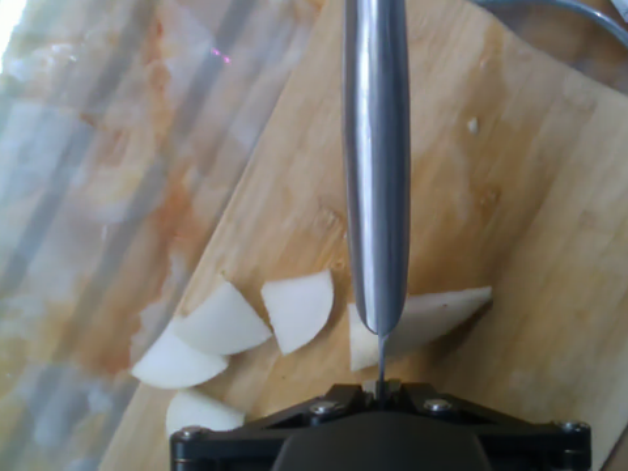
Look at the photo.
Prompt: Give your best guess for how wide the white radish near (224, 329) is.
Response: 0.030 metres.

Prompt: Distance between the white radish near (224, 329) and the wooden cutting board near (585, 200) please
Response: 0.187 metres.

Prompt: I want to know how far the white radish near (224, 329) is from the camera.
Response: 0.280 metres.

